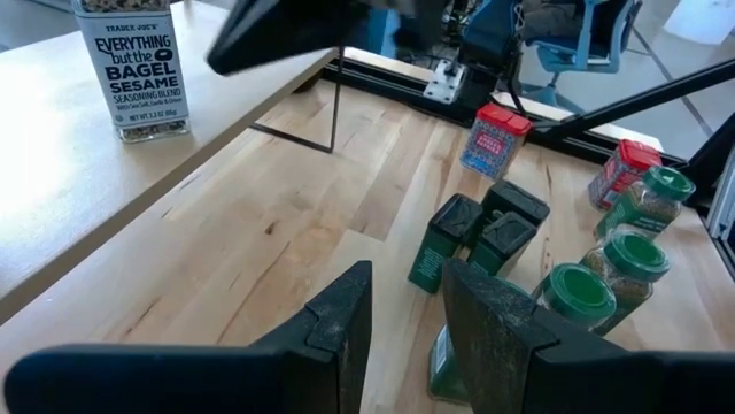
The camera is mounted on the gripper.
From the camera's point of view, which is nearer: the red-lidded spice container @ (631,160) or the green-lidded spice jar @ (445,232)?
green-lidded spice jar
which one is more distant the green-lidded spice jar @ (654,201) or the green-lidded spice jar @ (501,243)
green-lidded spice jar @ (654,201)
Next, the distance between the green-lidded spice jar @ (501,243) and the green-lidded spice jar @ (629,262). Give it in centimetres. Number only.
9.5
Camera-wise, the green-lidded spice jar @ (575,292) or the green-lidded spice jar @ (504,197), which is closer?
green-lidded spice jar @ (575,292)
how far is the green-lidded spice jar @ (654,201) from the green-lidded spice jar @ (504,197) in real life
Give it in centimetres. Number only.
17.5
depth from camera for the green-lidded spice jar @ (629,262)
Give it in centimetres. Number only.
28.3
